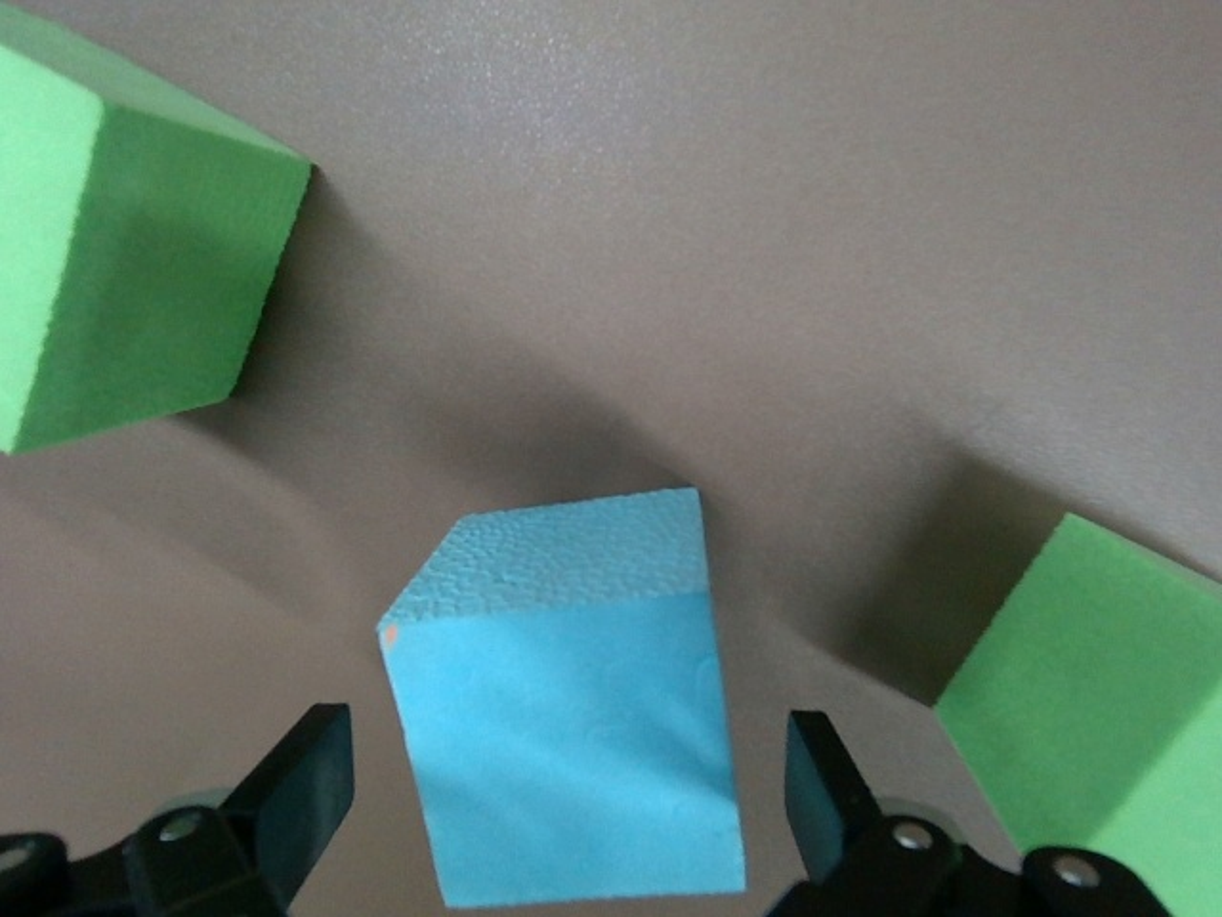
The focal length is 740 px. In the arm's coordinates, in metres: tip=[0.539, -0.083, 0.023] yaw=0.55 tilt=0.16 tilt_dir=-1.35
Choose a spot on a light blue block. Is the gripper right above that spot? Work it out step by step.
Light blue block: pixel (566, 707)
Where the gripper would land: (570, 746)
Error right in the image: about 0.003 m
Error up in the image: about 0.028 m
Image right, in the arm's axes = (cos(yaw), sin(yaw)) = (cos(0.55), sin(0.55)) = (0.853, 0.523)
Image up, in the arm's axes = (-sin(yaw), cos(yaw)) = (-0.523, 0.853)
Move = error right * image right + error up * image up = 0.003 * (0.853, 0.523) + 0.028 * (-0.523, 0.853) = (-0.012, 0.025) m
Target = tip + move = (0.539, -0.083) + (-0.012, 0.025) = (0.527, -0.058) m
Distance to move = sqrt((-0.012)^2 + 0.025^2) = 0.028 m
Lined up (within 0.02 m)? 0.028 >= 0.02, so no
